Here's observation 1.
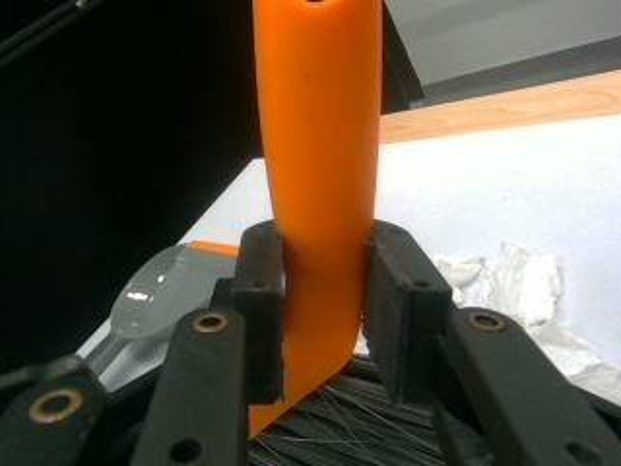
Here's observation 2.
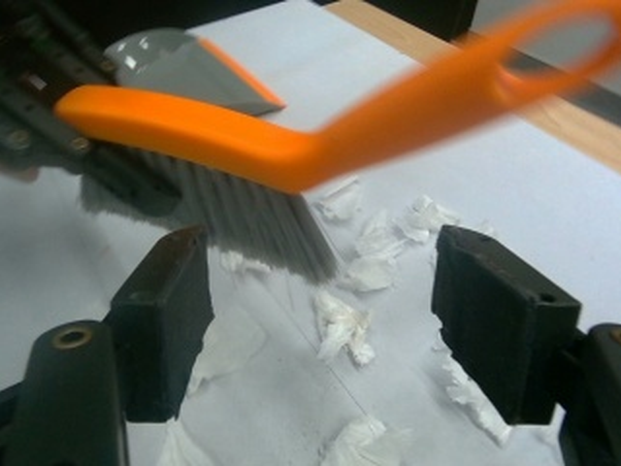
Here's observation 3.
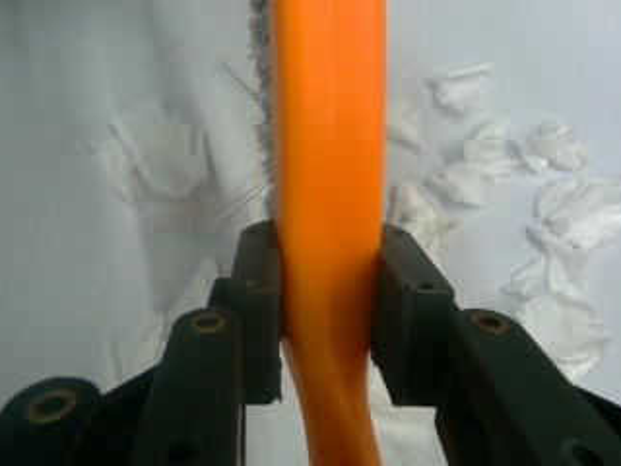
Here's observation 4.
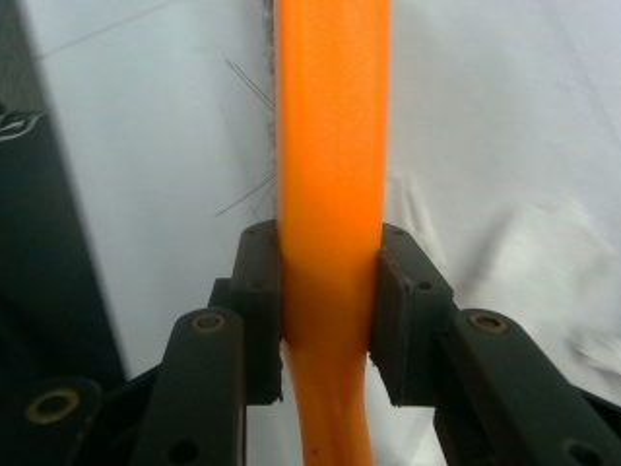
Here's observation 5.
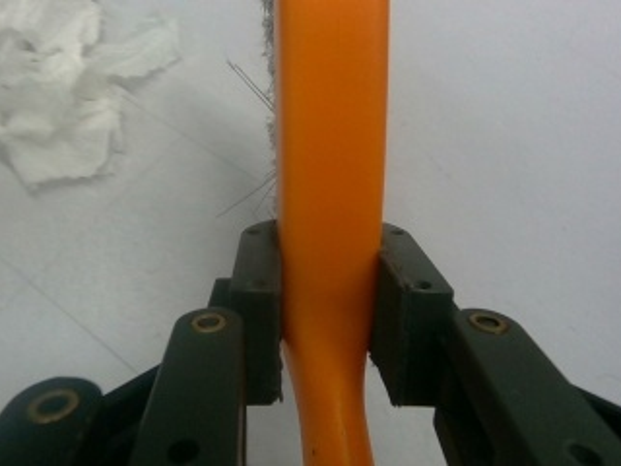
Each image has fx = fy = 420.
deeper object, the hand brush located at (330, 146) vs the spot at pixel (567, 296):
the spot at pixel (567, 296)
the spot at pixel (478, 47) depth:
9.5 inches
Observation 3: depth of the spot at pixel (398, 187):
9.3 inches
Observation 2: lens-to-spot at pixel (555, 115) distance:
17.5 inches
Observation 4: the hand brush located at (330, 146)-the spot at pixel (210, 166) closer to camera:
the hand brush located at (330, 146)
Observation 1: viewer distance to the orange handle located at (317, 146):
3.3 inches
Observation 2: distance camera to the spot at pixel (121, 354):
2.7 inches
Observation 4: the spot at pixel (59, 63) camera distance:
6.7 inches
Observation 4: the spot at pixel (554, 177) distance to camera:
6.2 inches
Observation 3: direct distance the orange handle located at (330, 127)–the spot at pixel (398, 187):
6.3 inches
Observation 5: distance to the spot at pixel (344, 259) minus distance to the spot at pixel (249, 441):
-2.1 inches
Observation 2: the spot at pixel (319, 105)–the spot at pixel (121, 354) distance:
14.8 inches
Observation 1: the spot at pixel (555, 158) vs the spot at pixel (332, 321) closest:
the spot at pixel (332, 321)
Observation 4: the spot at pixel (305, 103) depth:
3.2 inches
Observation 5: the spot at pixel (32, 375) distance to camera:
5.7 inches
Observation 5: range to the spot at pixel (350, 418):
3.7 inches
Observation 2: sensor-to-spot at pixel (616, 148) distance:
16.3 inches
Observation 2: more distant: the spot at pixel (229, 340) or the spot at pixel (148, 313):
the spot at pixel (229, 340)
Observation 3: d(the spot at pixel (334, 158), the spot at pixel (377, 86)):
0.6 inches
